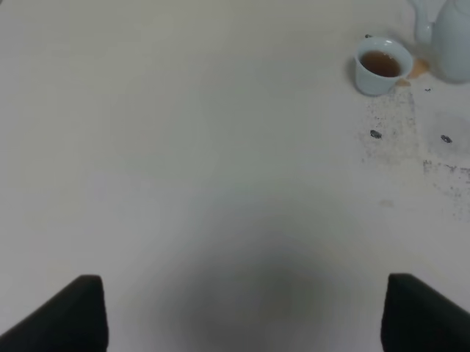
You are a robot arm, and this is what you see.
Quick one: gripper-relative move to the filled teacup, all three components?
Right by 0.149 m, up by 0.001 m and forward by 0.378 m.

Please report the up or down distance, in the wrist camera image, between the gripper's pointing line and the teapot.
Up by 0.024 m.

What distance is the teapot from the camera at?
Around 0.464 m.

